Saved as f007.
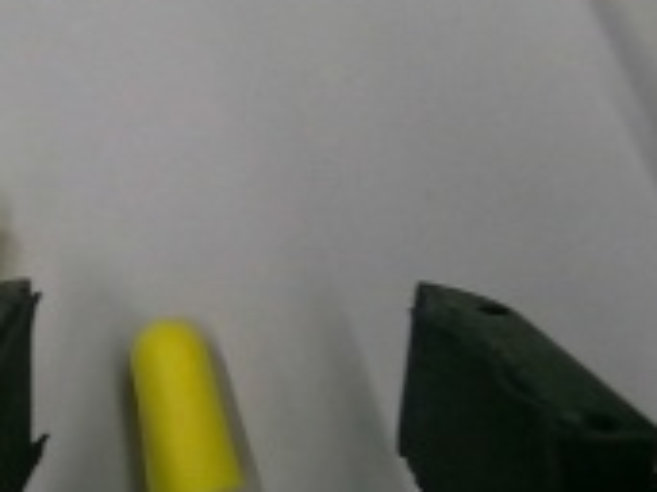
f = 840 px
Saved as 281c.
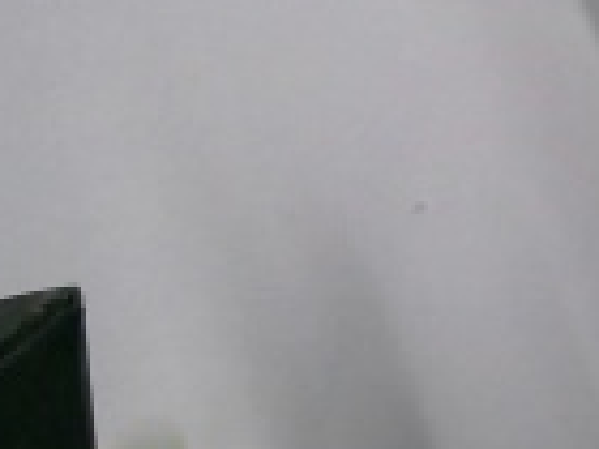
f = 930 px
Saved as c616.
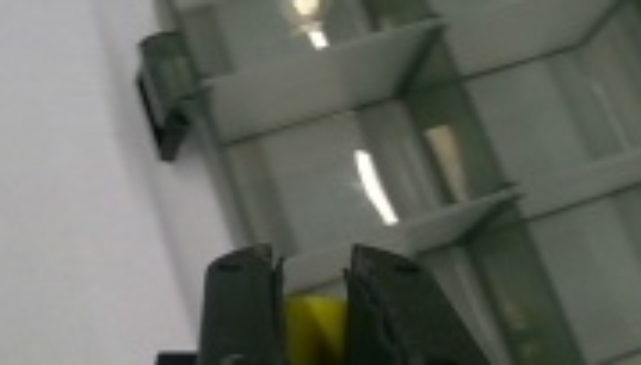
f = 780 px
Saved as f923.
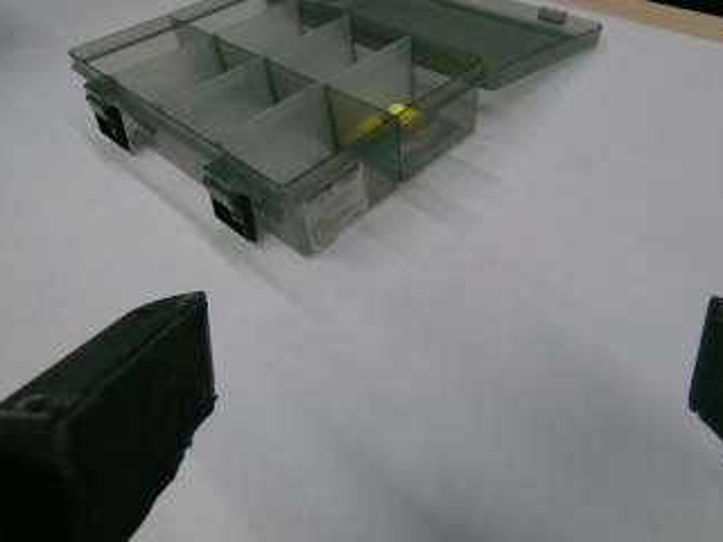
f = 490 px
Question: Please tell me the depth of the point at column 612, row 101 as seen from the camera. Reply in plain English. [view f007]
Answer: 0.140m from the camera.

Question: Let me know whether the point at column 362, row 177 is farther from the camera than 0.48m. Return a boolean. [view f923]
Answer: false

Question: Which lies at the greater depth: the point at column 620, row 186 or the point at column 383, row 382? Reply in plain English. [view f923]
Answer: The farther one is the point at column 620, row 186.

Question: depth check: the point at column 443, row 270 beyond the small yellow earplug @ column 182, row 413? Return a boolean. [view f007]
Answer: true

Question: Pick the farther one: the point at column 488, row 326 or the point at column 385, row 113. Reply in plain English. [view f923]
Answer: My answer is the point at column 385, row 113.

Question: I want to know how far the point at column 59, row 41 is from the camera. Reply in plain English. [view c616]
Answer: 0.236m or so.

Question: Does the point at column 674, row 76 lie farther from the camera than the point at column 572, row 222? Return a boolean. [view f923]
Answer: true

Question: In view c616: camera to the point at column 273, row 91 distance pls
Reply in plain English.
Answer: Close to 0.208m.

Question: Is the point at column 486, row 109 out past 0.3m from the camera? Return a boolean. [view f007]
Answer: false

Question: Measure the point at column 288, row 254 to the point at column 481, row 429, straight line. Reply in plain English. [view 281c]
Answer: The distance is about 0.045m.

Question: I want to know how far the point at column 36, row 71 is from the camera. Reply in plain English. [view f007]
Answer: About 0.127m from the camera.

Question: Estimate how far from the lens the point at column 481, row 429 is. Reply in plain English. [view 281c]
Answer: Its depth is about 0.152m.

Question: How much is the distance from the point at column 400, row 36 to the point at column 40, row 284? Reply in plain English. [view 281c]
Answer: approx 0.079m

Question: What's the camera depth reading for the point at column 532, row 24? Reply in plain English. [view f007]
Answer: Its depth is about 0.142m.

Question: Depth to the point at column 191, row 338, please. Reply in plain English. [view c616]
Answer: I'd say 0.210m.

